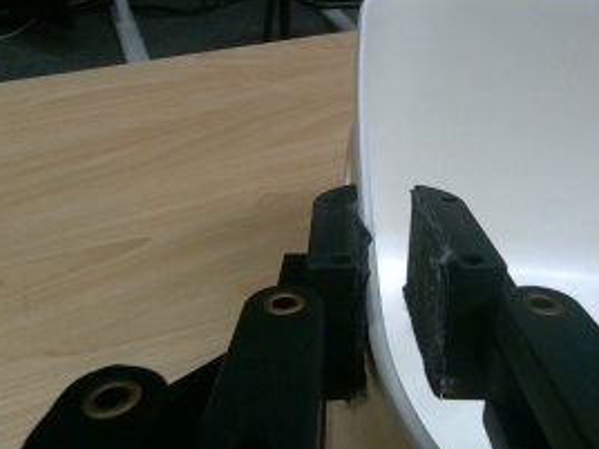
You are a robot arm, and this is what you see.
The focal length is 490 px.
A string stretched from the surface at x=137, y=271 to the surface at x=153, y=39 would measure 63 inches.
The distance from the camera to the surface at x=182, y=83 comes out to 15 inches.
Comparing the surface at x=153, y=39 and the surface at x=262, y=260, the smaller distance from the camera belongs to the surface at x=262, y=260.
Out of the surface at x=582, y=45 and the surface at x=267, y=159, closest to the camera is the surface at x=582, y=45.
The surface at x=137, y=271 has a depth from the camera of 10 inches.
